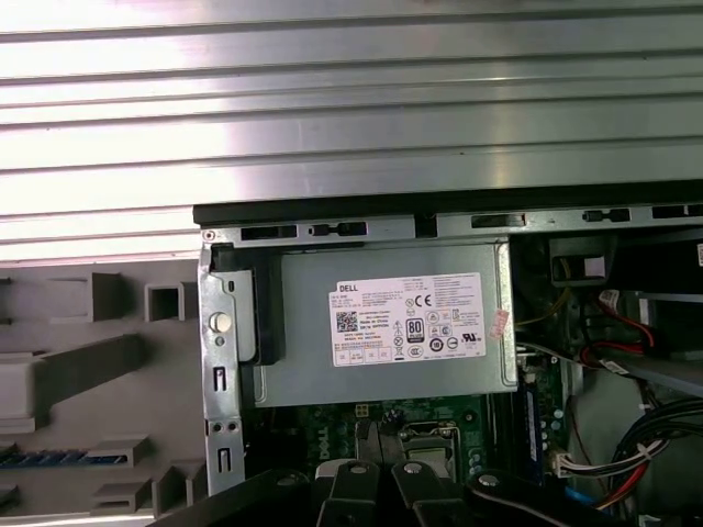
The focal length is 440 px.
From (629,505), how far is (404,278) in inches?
10.01

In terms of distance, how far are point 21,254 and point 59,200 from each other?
0.187 ft

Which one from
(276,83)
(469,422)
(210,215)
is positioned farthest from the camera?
(276,83)

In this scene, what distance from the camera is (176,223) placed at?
375 millimetres

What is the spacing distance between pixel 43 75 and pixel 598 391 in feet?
1.83

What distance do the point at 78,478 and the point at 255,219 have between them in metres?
0.31

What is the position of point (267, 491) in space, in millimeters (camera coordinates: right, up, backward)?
(-19, -51, -99)

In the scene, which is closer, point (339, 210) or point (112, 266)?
point (339, 210)

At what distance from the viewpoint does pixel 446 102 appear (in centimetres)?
38.4

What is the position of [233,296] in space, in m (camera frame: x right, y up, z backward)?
(-0.056, -0.014, -0.204)

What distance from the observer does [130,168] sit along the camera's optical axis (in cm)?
37.6

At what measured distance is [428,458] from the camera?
0.35 m

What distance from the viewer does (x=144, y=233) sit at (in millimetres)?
374

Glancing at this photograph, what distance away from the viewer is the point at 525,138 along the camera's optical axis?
1.263ft

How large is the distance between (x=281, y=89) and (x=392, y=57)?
0.10 meters

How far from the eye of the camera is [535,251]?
1.223 ft

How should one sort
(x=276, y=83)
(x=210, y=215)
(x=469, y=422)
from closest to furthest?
1. (x=210, y=215)
2. (x=469, y=422)
3. (x=276, y=83)

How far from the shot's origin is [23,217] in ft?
1.23

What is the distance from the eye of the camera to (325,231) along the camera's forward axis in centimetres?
20.9

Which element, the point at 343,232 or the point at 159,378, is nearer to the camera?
the point at 343,232

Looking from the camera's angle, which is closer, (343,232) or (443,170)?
(343,232)

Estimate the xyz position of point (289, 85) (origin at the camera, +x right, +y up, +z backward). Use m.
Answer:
(-0.055, 0.161, -0.381)

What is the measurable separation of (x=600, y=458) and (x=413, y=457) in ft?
0.54
